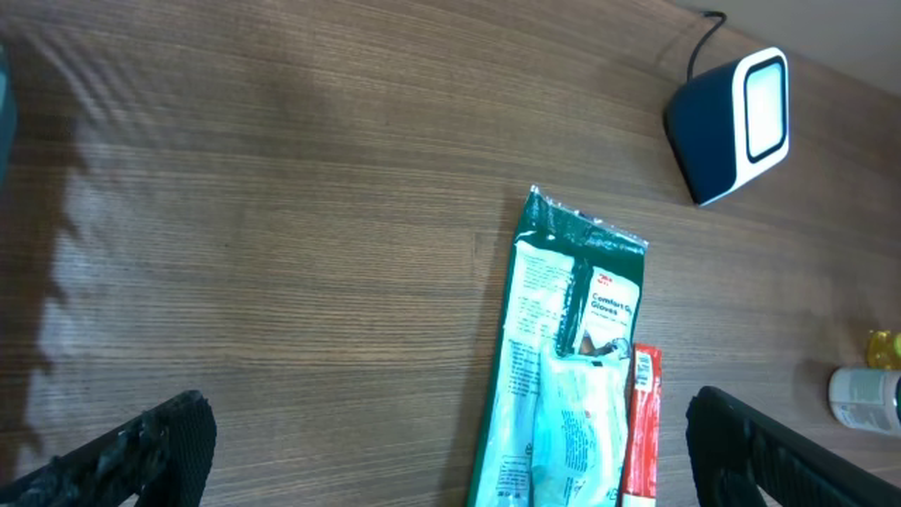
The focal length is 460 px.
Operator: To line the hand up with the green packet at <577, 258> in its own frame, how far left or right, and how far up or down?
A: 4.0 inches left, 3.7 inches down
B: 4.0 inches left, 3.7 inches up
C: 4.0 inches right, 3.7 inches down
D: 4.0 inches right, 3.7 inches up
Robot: C
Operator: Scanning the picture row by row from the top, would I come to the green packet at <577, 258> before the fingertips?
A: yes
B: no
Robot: A
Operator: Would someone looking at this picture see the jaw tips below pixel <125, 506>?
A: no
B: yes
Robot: A
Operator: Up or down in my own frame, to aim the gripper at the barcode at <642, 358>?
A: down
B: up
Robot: A
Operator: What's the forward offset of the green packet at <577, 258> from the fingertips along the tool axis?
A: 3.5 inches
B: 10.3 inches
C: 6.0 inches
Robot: B
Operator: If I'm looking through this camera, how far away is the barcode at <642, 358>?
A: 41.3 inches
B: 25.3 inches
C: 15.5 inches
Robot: C
